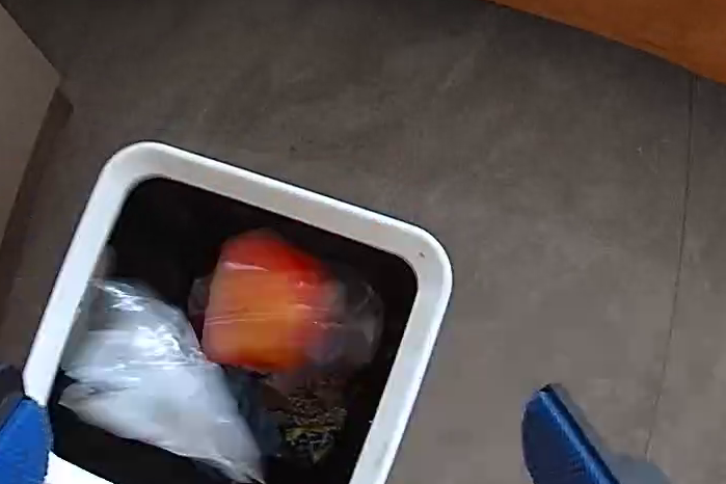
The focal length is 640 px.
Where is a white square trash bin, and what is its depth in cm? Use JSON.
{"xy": [163, 211], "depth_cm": 41.3}
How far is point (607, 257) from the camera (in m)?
0.63
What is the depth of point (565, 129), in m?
0.67
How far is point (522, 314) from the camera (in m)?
0.63
